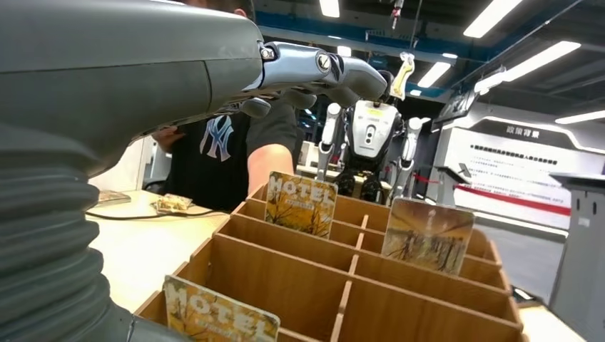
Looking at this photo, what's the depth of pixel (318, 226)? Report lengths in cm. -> 24.9 centimeters or so.
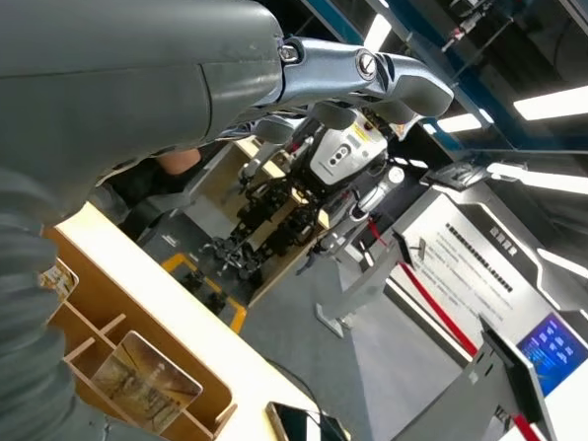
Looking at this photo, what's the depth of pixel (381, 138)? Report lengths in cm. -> 208.2 centimeters or so.
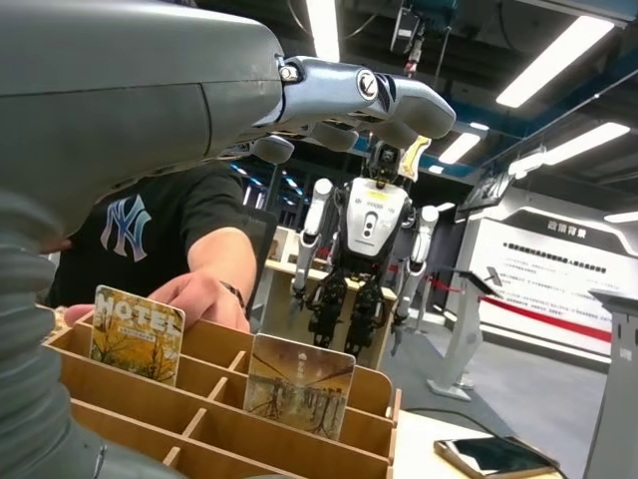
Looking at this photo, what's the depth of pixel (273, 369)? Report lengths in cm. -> 23.9 centimeters or so.
